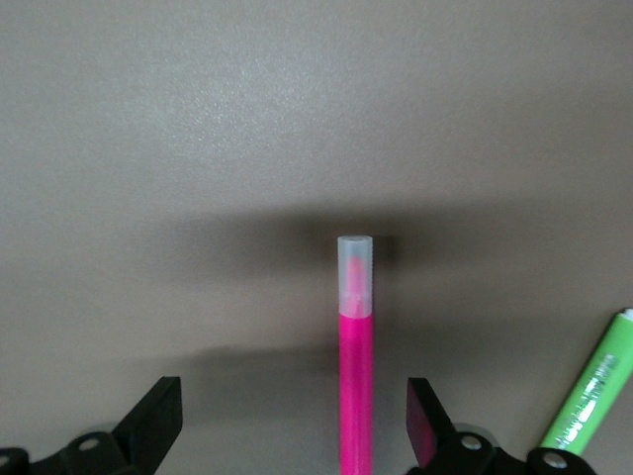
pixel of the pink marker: (354,376)
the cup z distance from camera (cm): not visible
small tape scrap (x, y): not found
